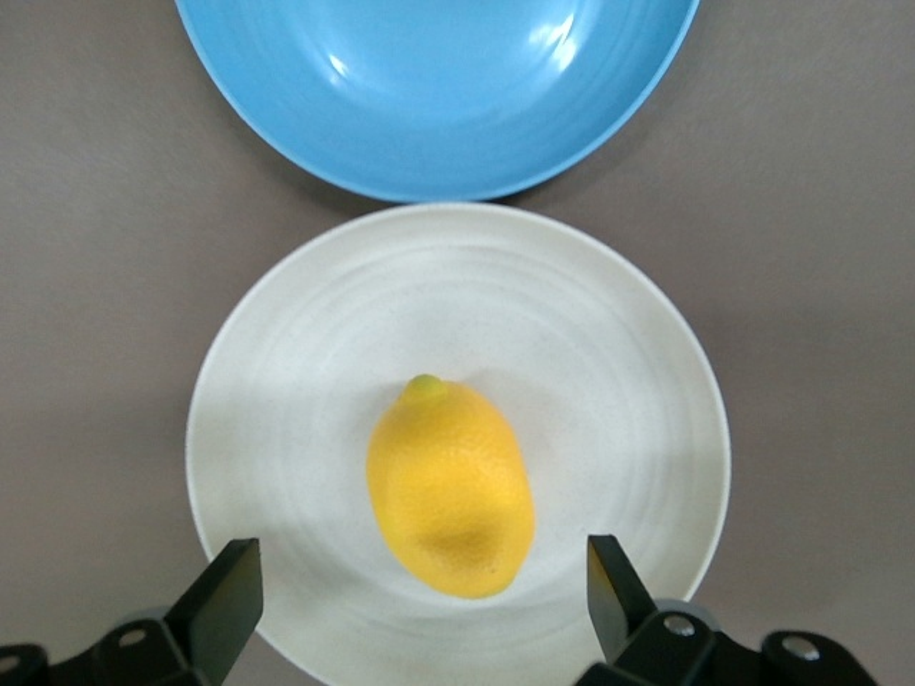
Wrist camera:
jaw tip to the lemon @ <449, 492> distance: 34 mm
the blue plate @ <405, 100> fingertip range: 169 mm
